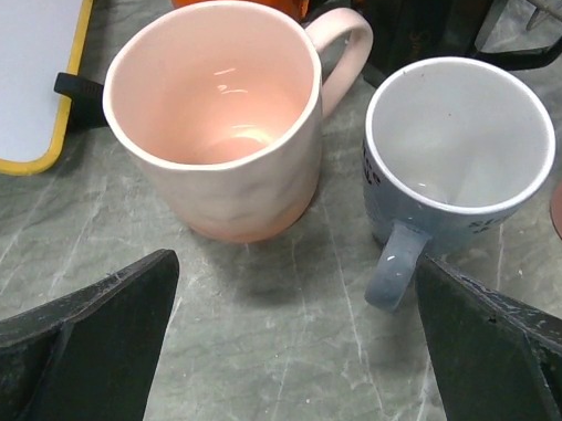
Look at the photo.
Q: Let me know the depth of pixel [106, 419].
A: Roughly 9.9 cm.
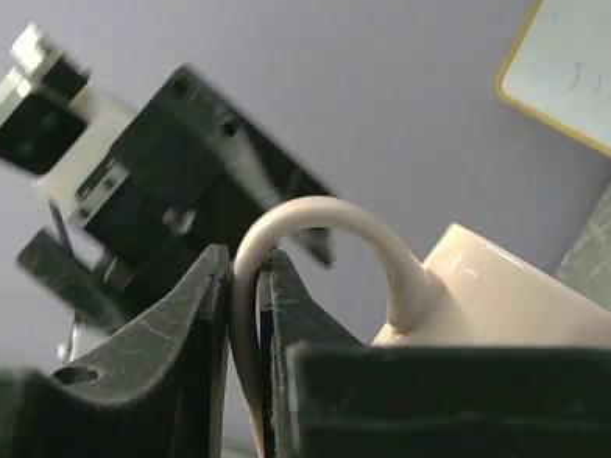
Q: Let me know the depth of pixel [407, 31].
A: Roughly 64.7 cm.
